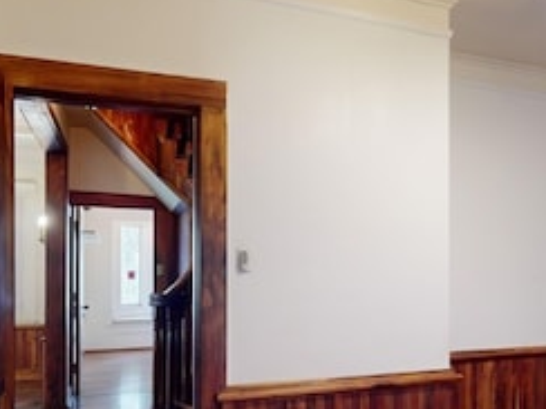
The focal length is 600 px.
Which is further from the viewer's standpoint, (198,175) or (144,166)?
(144,166)

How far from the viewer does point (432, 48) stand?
3.33 m

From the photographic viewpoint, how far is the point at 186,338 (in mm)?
3751

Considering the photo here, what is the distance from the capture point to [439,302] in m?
3.17

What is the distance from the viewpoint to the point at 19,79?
2617mm

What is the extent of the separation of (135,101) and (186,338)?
1610 millimetres

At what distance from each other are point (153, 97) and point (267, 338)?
1.20 m

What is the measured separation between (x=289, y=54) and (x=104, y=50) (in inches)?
33.5

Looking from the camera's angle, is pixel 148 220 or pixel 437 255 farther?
pixel 148 220

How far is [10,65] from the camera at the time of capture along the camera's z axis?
2619 millimetres

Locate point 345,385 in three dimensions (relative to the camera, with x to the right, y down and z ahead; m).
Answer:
(0.37, 0.91, 2.90)

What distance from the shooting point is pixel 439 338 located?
3.15 meters

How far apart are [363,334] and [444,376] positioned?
0.54 m

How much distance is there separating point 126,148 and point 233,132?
2584 mm

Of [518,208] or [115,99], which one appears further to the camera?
[518,208]

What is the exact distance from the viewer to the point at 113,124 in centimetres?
488

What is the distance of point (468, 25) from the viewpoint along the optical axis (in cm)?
369

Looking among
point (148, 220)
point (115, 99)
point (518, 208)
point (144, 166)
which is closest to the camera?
point (115, 99)

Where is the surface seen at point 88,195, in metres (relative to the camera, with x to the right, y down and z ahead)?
(-1.80, -0.05, 6.30)

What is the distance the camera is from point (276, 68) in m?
3.02

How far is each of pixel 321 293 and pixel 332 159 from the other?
672mm

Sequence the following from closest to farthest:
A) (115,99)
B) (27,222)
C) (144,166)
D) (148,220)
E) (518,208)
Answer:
(115,99)
(518,208)
(144,166)
(27,222)
(148,220)

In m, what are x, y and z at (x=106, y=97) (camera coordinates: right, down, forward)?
(-0.69, -0.44, 2.73)
